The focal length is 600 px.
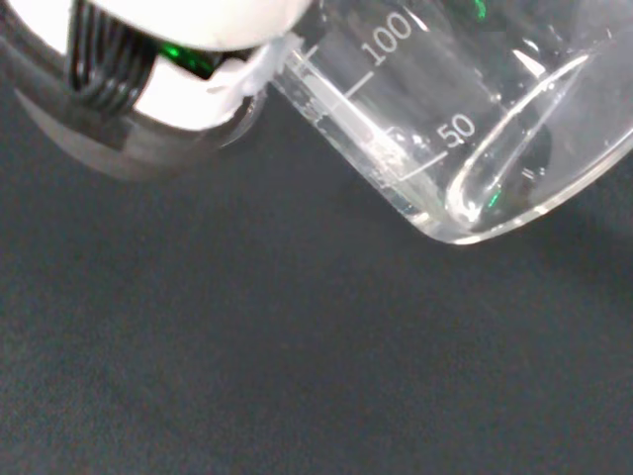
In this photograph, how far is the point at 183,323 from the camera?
23.3 centimetres

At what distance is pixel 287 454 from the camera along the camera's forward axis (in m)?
0.228

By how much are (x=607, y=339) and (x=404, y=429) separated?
0.097m

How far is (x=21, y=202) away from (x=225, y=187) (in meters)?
0.077

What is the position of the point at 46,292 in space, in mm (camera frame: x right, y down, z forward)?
(-102, 20, 228)

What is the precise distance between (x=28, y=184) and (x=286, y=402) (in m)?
0.130

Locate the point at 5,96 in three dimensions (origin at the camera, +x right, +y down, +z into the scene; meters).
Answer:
(-0.125, -0.056, 0.242)

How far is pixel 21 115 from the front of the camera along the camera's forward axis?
0.791 feet

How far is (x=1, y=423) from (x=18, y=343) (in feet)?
0.091

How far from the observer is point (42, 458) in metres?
0.215

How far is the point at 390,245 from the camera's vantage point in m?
0.252

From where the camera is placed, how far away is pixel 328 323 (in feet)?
0.790

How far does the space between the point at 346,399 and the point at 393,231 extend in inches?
2.80

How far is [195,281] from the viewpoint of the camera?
0.777 feet

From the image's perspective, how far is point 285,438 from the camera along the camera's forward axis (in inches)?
9.01

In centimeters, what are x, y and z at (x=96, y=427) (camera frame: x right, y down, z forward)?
(-8.0, 6.9, 22.0)

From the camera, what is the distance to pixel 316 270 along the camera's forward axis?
24.5 centimetres

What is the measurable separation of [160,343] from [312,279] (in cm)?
6.3
